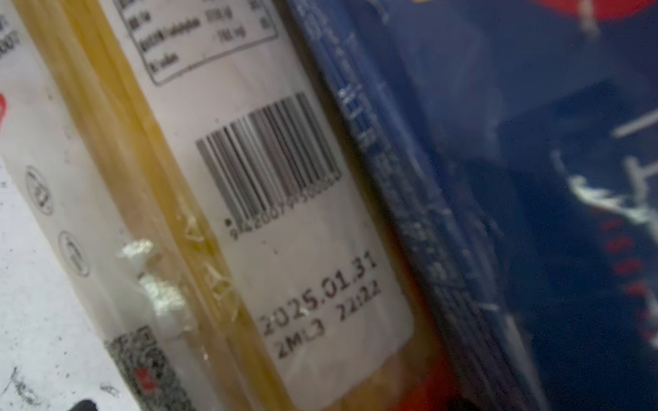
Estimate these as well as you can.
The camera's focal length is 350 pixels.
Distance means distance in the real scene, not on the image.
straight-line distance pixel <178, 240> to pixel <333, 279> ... 3.2 centimetres
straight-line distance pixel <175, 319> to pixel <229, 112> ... 4.1 centimetres
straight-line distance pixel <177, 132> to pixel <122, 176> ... 1.4 centimetres
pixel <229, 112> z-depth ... 6.7 centimetres
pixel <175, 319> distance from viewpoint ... 6.7 centimetres
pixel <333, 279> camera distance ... 7.4 centimetres
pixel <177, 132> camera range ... 6.4 centimetres
